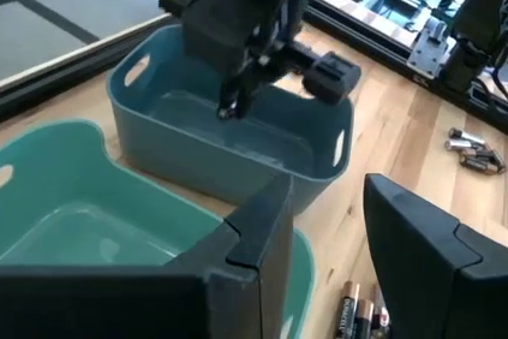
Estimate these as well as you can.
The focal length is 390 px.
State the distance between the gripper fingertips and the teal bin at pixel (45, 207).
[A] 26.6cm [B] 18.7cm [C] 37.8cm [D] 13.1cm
[A]
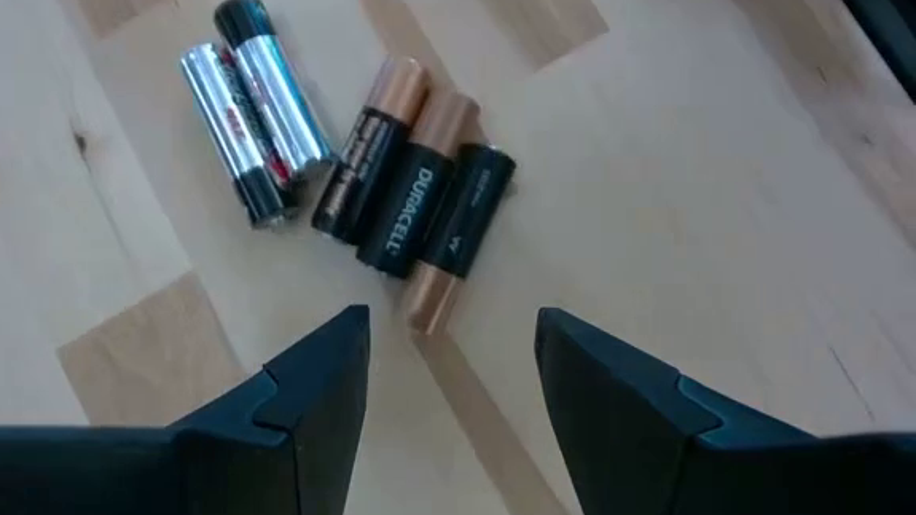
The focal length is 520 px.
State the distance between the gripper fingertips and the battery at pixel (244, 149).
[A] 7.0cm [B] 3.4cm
[A]
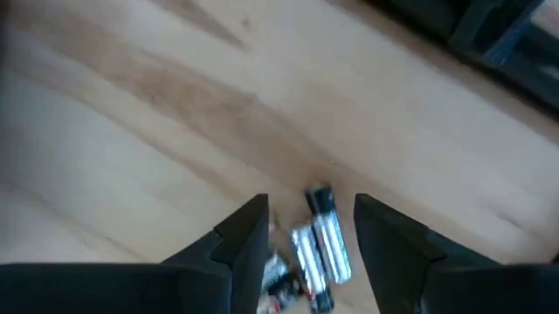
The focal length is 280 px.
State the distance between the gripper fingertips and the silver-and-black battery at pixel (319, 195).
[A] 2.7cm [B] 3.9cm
[B]
